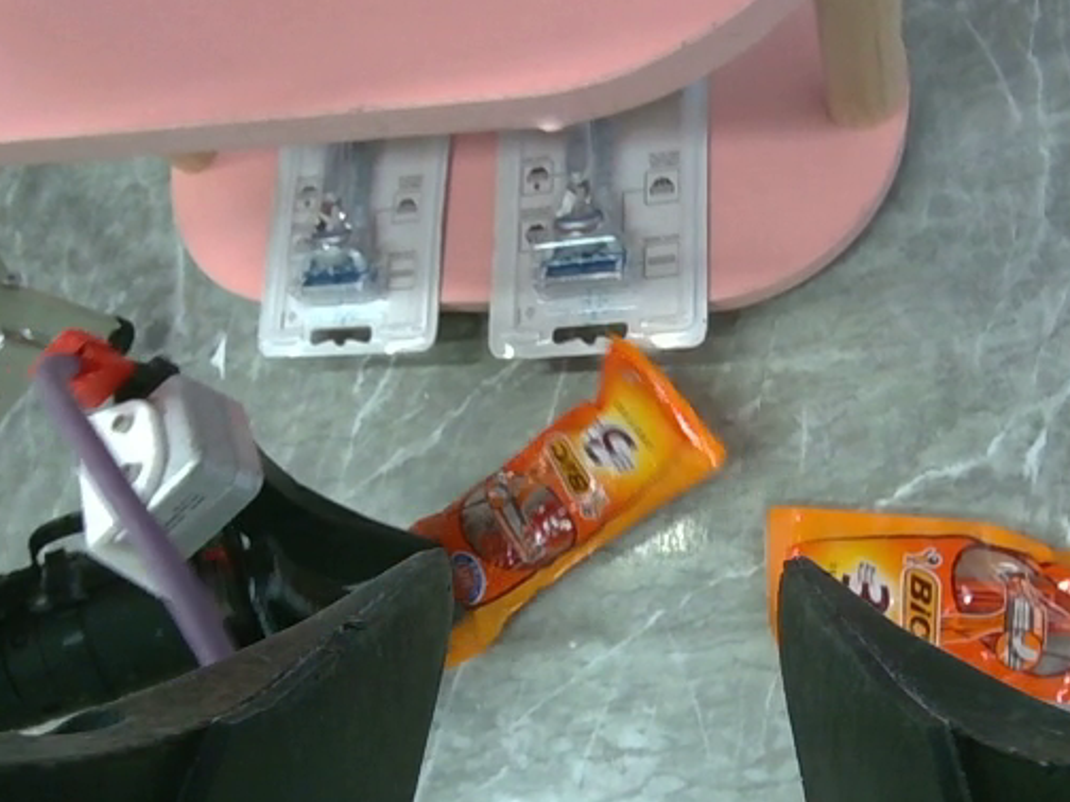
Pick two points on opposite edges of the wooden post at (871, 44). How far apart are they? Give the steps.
True span ≈ 3.0 cm
Edge pixels: (822, 48), (903, 43)
Span in pixels = √((903 − 822)² + (48 − 43)²) = 81 px
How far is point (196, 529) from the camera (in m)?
0.26
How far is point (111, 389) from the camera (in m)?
0.25
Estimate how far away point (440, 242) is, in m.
0.41
